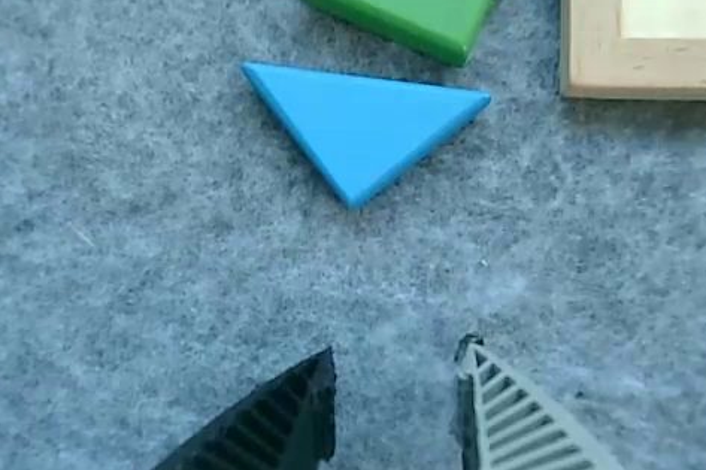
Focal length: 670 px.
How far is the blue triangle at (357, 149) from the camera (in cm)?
12.3
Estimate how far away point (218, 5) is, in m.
0.13
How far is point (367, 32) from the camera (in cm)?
13.1
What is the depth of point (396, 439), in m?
0.12
